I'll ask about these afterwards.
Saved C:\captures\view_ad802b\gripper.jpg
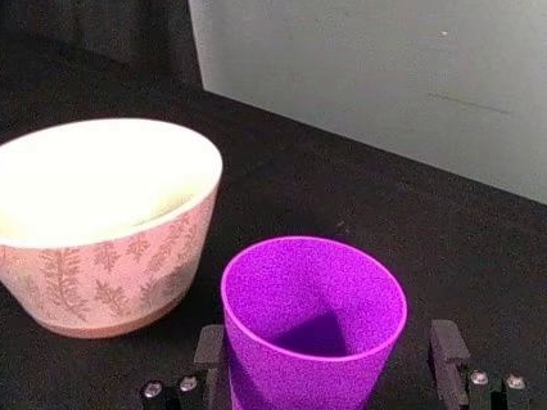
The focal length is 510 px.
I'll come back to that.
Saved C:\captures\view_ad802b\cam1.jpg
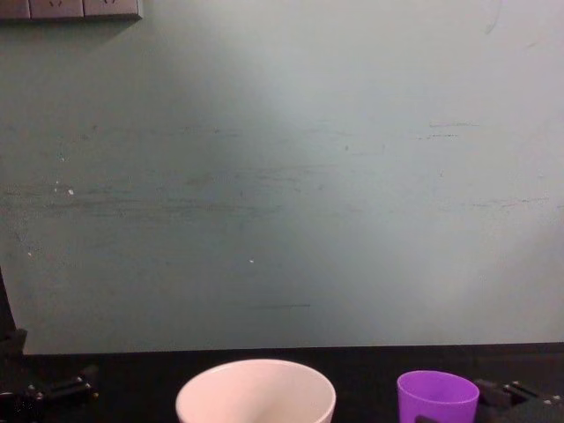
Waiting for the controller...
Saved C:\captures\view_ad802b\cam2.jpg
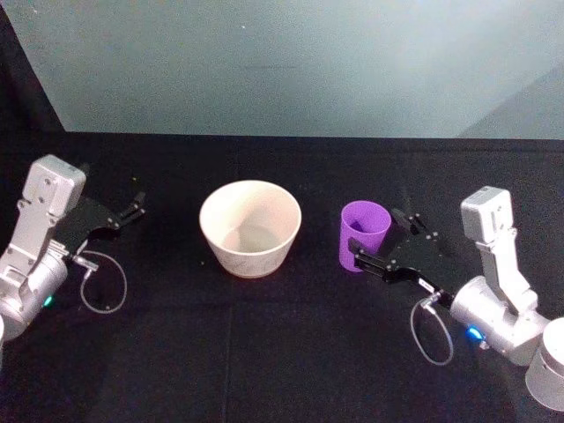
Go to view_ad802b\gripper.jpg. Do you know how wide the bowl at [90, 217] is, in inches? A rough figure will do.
5 inches

